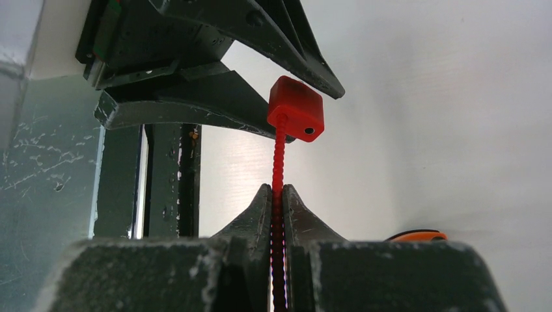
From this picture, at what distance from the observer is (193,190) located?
12.64 inches

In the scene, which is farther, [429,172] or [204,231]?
[204,231]

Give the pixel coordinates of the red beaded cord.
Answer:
[277, 159]

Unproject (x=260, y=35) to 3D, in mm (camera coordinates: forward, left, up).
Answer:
(131, 9, 57)

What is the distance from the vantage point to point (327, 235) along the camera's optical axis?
0.261 ft

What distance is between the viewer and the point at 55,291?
0.106 ft

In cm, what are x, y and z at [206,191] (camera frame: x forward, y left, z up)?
(31.1, 8.0, -3.9)

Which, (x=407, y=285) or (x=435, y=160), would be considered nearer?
(x=407, y=285)

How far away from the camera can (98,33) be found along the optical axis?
0.371 feet

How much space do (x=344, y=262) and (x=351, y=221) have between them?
0.238m

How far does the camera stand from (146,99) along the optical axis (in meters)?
0.138

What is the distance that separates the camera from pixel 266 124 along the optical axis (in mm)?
188

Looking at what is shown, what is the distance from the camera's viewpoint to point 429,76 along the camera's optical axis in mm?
270

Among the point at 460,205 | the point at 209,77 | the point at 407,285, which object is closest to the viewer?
the point at 407,285

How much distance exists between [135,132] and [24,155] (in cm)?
20.4

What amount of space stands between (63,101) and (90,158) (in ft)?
0.401

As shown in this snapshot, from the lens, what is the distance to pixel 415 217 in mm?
244

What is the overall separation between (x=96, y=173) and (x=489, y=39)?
0.465m

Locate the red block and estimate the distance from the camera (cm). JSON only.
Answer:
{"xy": [295, 108], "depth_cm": 15.8}
